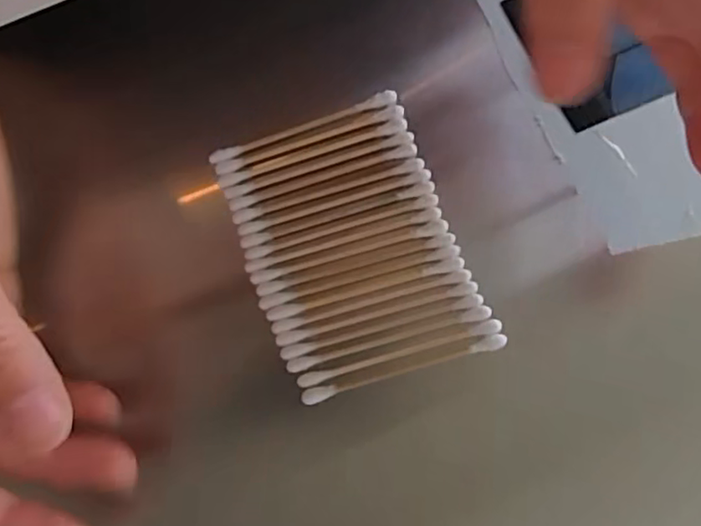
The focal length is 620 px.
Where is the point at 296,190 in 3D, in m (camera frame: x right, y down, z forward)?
(-0.020, -0.027, 0.225)

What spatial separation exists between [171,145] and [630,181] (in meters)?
0.261

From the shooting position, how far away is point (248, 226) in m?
0.221

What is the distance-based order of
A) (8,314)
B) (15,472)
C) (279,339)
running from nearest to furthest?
(8,314), (15,472), (279,339)

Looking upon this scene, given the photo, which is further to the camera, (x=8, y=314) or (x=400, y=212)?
(x=400, y=212)

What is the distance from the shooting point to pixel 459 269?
8.59 inches

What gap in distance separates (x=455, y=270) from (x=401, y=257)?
0.019m

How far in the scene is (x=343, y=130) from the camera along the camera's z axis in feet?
0.754

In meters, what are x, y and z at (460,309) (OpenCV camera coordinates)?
(0.038, 0.016, 0.217)

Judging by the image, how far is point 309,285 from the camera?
21.8 centimetres

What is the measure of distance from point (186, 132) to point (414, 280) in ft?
0.721

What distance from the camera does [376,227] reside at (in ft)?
0.730

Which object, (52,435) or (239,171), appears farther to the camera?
(239,171)

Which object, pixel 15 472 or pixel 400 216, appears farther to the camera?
pixel 400 216

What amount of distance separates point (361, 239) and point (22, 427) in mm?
121

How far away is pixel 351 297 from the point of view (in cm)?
21.8

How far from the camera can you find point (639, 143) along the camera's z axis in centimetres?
22.9

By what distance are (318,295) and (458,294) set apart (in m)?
0.049

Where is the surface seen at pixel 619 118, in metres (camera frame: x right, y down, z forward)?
(0.100, -0.054, 0.231)

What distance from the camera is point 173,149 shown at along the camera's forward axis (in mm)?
377

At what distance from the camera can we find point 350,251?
0.724ft

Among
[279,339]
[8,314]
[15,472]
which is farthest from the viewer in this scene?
[279,339]

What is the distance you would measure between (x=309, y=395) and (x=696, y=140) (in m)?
0.148
